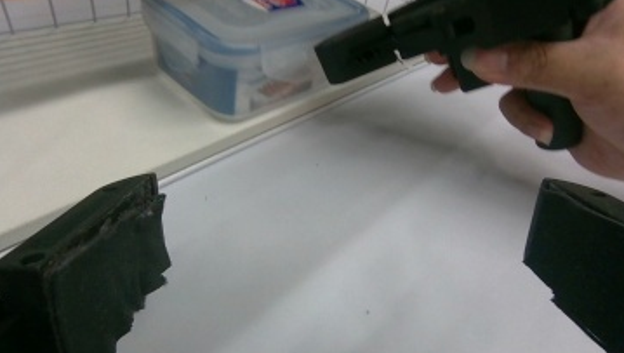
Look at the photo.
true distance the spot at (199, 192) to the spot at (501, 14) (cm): 16.3
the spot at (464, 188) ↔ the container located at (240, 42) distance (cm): 16.2
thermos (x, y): not in frame
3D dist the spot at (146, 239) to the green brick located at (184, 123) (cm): not in the image
